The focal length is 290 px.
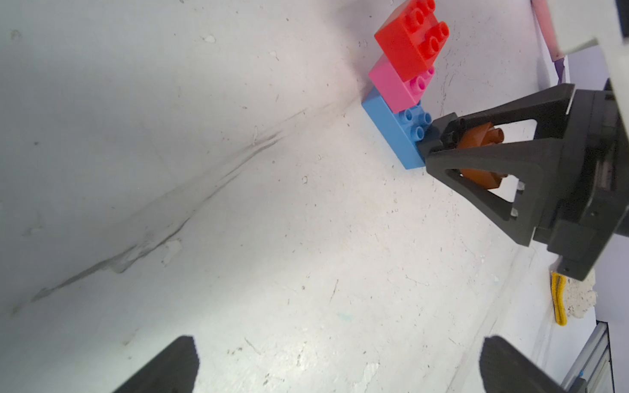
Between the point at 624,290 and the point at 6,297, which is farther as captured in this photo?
the point at 624,290

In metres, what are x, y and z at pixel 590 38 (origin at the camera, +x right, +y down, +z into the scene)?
(0.117, -0.062, 0.109)

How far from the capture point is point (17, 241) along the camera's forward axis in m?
0.111

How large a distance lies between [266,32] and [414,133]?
0.373 ft

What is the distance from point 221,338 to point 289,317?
0.118ft

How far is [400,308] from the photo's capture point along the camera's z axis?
213mm

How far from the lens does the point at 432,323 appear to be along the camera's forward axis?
232 mm

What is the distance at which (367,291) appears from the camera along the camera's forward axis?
0.642 ft

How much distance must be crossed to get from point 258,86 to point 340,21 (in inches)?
3.24

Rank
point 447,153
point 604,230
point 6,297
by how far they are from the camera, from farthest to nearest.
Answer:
point 447,153 → point 604,230 → point 6,297

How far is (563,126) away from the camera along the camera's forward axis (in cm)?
17.5

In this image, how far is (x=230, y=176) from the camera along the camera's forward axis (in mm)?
151

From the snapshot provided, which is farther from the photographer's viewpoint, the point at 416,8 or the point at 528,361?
the point at 416,8

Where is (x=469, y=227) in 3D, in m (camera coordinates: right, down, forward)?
(0.154, 0.029, 0.273)

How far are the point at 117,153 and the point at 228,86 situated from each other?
5.8 cm

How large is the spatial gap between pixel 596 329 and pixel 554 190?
626mm

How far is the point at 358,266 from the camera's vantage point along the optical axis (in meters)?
0.193

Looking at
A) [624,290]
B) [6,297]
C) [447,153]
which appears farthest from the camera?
[624,290]

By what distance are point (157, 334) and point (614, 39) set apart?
0.726 feet

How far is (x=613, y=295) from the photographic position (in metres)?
0.532

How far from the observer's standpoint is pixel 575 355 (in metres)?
0.427

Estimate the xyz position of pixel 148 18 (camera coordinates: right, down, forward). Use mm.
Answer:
(-73, -75, 136)

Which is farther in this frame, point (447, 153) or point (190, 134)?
point (447, 153)
